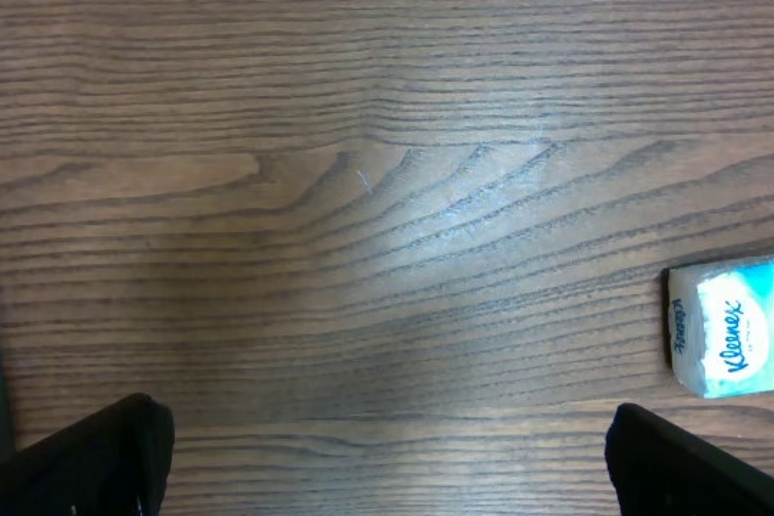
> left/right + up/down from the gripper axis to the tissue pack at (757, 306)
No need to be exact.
Right: 0.15 meters / down: 0.03 meters.
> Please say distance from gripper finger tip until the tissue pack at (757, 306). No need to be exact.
0.18 meters.
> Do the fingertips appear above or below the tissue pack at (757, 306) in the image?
Below.
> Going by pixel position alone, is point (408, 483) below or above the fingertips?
Below.
